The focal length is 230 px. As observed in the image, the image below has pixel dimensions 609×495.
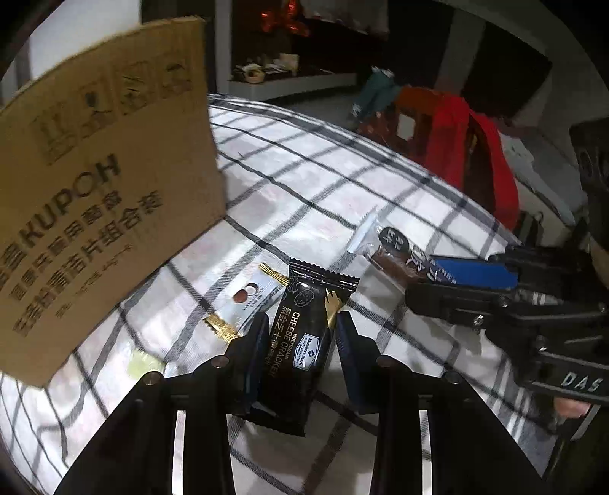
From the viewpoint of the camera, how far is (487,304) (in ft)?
0.24

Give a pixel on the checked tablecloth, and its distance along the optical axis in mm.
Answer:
[304,183], 216 mm

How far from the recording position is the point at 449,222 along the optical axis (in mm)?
207

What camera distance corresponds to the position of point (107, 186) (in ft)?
0.27

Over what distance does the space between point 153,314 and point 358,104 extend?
534mm

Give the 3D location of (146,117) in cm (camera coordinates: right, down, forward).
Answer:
(-7.4, -6.8, 7.8)

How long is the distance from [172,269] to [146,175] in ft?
0.24

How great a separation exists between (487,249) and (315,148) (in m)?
0.23

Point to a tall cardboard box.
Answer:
(95, 190)

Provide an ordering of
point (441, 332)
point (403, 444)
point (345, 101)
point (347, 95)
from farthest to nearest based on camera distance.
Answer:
point (347, 95) > point (345, 101) > point (441, 332) > point (403, 444)

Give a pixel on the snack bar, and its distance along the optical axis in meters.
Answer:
(396, 251), 0.107 meters

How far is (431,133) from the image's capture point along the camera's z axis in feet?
1.40

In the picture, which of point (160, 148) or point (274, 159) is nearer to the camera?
point (160, 148)

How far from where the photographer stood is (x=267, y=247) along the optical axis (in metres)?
0.17

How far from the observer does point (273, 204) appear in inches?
7.69

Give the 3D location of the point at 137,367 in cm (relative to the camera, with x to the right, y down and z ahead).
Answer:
(-10.2, 6.8, 10.8)

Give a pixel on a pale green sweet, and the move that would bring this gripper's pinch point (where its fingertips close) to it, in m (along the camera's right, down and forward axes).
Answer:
[142, 366], offset (-0.098, 0.031, -0.022)

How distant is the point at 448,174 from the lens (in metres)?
0.45

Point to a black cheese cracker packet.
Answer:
(300, 343)

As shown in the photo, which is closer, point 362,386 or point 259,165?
point 362,386

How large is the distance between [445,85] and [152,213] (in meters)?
3.99

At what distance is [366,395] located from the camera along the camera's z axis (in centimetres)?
6.7
